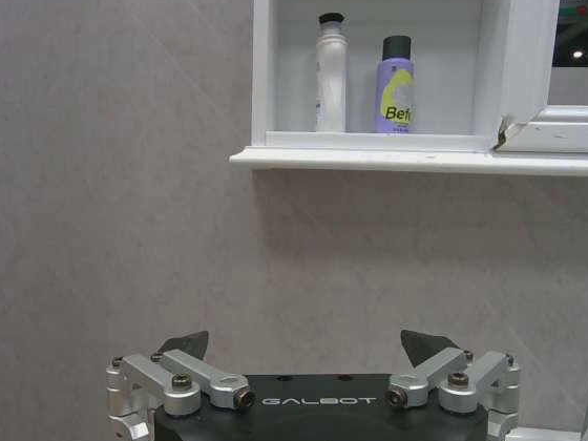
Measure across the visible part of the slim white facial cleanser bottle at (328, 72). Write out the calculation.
Physical size ~ 3.5 cm
Edge pixels: (318, 72), (346, 72)
Apparent size = 346 - 318 = 28 px
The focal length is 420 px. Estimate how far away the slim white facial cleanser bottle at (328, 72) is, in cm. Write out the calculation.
Distance = focal length * physical size / apparent size = 420 * 3.5 / 28 = 52.5 cm
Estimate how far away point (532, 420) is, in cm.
59.1
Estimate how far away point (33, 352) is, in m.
0.689
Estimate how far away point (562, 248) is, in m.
0.549
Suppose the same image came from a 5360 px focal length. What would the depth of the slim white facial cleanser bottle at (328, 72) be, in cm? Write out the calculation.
Distance = focal length * physical size / apparent size = 5360 * 3.5 / 28 = 670.0 cm
